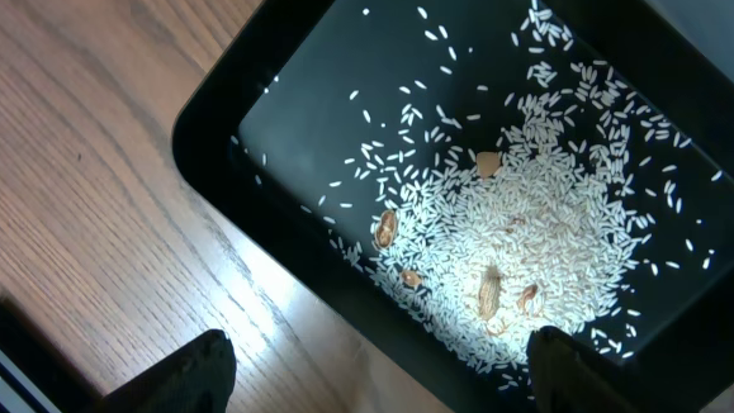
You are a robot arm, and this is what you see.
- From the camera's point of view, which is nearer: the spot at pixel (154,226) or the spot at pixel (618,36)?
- the spot at pixel (618,36)
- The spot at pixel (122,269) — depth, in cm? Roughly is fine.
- 25 centimetres
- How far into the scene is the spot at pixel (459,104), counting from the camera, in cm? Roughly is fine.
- 21 centimetres
